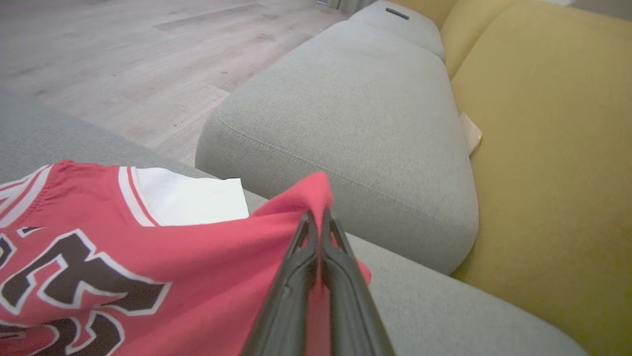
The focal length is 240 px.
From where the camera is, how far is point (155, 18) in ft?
4.57

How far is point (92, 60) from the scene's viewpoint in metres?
0.98

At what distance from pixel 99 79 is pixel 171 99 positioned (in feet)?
0.95

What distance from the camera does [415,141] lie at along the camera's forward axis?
0.50 m

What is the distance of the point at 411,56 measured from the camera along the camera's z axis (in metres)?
0.92

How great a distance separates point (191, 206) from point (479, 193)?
56.6 cm

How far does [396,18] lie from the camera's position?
53.66 inches

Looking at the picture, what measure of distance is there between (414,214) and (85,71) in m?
1.32

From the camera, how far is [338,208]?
0.42 meters

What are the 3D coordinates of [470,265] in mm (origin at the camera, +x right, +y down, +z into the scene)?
(301, 132, 471)

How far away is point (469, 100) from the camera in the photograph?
827 mm

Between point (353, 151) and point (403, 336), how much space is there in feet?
0.98

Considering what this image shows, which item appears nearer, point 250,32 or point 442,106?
point 442,106

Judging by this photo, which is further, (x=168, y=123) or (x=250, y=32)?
(x=250, y=32)

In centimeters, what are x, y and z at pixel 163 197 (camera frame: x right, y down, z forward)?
(-15.7, -0.1, 24.9)

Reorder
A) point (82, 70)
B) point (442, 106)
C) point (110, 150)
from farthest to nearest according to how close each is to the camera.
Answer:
point (82, 70)
point (442, 106)
point (110, 150)

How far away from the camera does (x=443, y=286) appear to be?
0.946 feet
